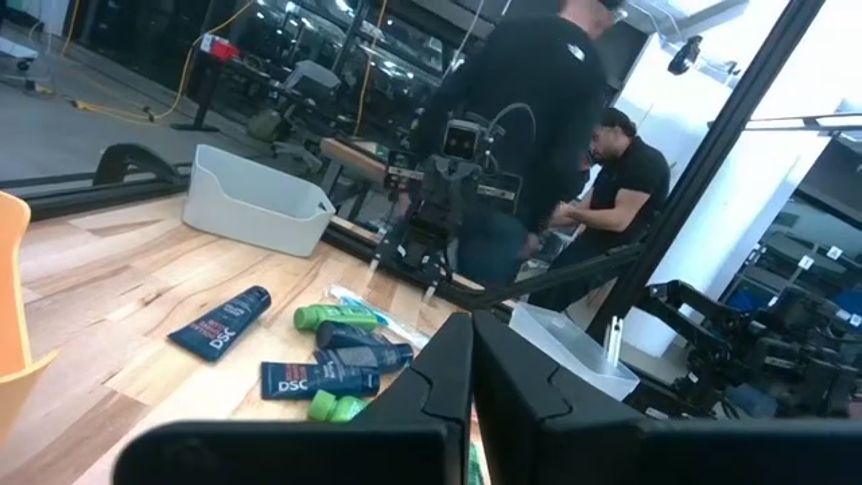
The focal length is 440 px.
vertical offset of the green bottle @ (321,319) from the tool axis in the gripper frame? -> 184 mm down
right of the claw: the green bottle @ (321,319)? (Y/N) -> N
